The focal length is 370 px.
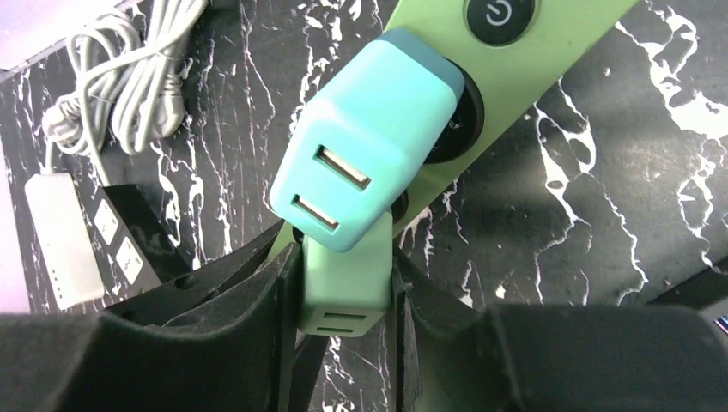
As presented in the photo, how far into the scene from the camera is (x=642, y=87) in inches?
6.61

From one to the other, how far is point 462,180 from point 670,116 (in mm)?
98

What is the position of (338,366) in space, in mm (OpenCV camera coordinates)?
(-19, 116, 275)

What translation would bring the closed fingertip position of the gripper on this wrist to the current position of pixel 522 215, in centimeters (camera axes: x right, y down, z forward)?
(9.3, -1.5, 5.1)

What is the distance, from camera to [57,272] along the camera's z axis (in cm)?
42.9

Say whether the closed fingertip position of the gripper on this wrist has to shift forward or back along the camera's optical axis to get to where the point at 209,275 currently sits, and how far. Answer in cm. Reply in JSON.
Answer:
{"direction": "forward", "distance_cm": 4.0}

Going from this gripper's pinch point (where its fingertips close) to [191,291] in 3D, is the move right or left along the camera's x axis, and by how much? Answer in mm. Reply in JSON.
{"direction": "left", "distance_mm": 75}

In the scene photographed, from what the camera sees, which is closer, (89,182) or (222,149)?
(222,149)

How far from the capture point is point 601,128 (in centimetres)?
17.8

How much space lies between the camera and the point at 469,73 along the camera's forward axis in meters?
0.102

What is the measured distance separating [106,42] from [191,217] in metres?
0.168

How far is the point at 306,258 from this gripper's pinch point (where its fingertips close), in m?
0.030

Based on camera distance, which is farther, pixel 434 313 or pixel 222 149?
pixel 222 149

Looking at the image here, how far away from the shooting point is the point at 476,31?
95 millimetres

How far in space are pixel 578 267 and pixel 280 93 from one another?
0.732ft

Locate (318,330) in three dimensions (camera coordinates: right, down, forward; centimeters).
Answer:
(-1.6, 4.2, 12.9)

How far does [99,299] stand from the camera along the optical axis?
453 millimetres

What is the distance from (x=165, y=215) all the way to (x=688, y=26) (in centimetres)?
40.0

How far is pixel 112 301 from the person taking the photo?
43.7cm

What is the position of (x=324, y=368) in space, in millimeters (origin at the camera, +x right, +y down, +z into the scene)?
(-31, 121, 283)

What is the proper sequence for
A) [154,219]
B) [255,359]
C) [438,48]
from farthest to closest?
[154,219] > [438,48] > [255,359]

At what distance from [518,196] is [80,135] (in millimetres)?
425

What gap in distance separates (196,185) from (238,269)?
0.558 feet

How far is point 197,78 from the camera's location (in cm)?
31.7

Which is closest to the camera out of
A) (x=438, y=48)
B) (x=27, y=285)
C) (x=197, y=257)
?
(x=438, y=48)

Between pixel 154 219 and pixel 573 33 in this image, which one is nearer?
pixel 573 33

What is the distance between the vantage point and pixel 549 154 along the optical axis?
0.190 meters
